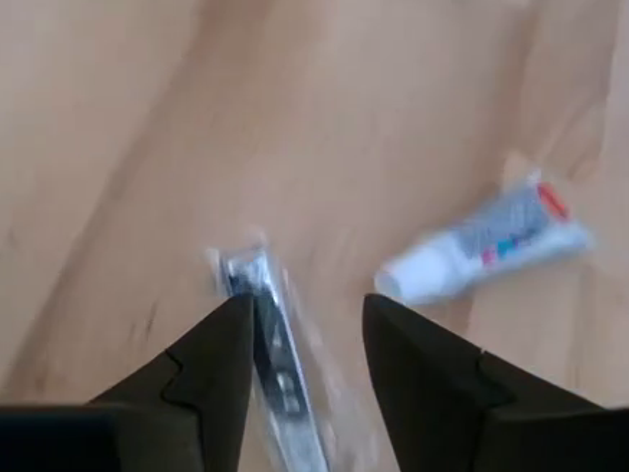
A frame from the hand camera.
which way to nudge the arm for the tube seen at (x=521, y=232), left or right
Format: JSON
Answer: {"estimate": "right"}
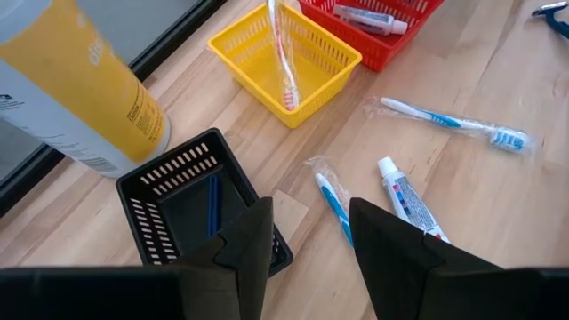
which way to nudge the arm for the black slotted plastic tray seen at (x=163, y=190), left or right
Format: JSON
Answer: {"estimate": "left"}
